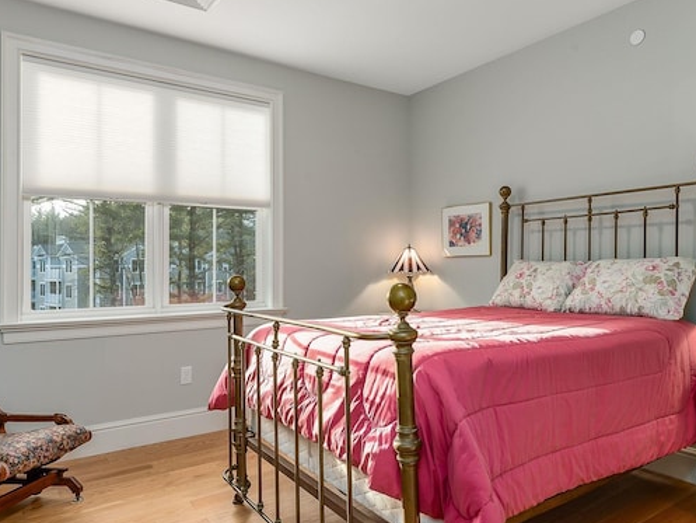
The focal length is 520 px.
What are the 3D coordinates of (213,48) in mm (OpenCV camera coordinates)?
(-932, -1482, 3721)

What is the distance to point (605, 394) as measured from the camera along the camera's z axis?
192 centimetres

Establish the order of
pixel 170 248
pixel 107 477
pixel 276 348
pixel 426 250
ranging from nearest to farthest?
pixel 276 348 < pixel 107 477 < pixel 170 248 < pixel 426 250

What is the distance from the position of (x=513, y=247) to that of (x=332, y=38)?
1.91m

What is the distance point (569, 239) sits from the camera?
132 inches

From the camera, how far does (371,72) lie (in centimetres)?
414

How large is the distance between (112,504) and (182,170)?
2.07m

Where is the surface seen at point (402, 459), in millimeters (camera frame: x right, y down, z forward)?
(153, 549, 1438)

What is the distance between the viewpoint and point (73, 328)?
322 cm

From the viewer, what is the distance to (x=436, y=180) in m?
4.44

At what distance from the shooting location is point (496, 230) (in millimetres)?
3891

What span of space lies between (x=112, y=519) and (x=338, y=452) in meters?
1.34

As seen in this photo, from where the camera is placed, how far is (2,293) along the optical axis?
3.03 metres

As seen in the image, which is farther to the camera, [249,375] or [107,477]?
[107,477]

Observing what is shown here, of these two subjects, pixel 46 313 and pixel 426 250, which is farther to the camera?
pixel 426 250

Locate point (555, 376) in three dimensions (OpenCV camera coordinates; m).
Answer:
(0.73, 0.40, 1.79)

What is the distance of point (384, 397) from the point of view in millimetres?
1589

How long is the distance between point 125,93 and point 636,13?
3.16m

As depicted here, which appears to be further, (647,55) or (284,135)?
(284,135)

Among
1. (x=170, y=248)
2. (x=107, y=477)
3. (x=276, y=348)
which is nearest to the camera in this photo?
(x=276, y=348)

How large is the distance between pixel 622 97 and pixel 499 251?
1319 millimetres

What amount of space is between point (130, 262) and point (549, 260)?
2.78 meters

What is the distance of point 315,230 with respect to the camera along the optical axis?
4.17 metres
